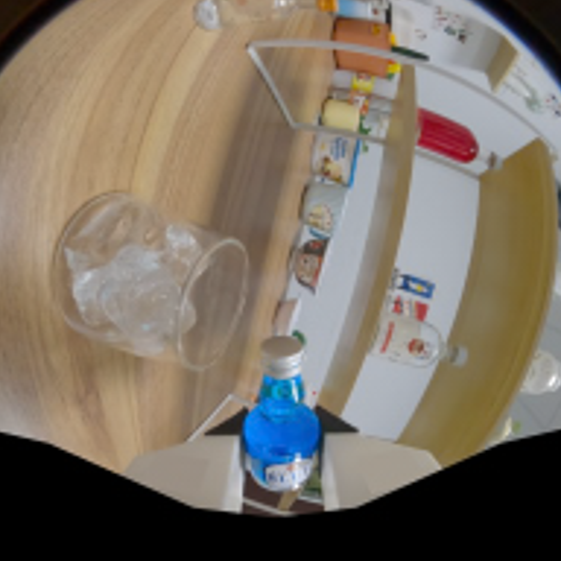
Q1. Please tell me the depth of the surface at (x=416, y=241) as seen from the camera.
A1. 1.802 m

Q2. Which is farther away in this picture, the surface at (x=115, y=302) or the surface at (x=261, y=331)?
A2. the surface at (x=261, y=331)

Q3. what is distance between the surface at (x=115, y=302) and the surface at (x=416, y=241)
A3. 2.084 m

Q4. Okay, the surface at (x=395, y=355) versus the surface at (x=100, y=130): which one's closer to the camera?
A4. the surface at (x=100, y=130)

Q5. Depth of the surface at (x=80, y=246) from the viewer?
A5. 0.088 m

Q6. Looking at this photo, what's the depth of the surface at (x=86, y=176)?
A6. 0.091 m

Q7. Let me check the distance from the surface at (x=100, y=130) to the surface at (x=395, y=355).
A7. 0.243 m

